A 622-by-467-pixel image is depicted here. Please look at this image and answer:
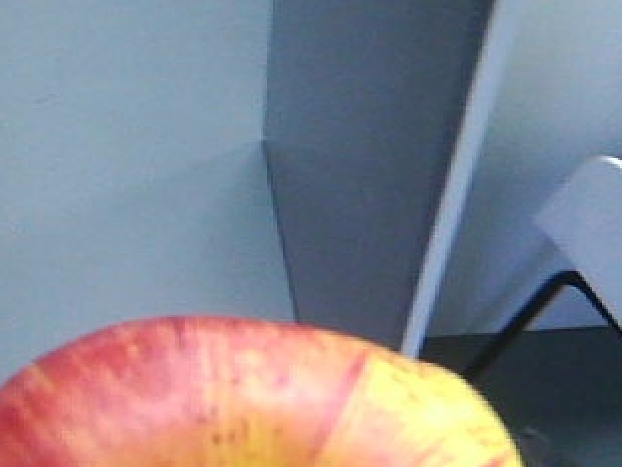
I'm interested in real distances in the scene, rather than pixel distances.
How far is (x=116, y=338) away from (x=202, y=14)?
2021 mm

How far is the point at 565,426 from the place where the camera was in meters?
1.491

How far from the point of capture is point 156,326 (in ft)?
0.340

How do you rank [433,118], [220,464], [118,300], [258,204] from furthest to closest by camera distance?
[258,204] > [118,300] > [433,118] > [220,464]

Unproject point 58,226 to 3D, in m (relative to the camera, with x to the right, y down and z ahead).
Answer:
(-0.427, -0.012, 1.640)

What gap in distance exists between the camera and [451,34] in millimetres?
766

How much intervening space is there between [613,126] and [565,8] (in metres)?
0.306

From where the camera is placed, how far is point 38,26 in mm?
1988

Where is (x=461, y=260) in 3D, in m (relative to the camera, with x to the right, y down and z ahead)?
(0.214, 0.039, 1.426)

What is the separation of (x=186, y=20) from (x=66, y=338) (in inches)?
32.39

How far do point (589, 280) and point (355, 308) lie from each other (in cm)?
26.0

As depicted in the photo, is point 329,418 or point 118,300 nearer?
point 329,418

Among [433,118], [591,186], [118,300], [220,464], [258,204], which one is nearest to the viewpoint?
[220,464]

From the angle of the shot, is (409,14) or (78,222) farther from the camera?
(78,222)

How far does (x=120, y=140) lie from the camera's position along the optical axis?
1789mm

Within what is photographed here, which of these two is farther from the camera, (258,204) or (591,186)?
(258,204)

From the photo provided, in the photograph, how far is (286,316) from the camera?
1.555 metres

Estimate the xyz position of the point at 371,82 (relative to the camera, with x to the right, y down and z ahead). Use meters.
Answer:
(0.060, -0.151, 0.999)

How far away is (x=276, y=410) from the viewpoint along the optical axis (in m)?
0.095

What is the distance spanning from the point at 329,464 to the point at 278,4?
150.7cm

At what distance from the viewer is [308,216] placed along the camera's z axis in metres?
1.400

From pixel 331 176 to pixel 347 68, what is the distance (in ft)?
0.556

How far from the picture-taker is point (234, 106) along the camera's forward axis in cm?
187.3
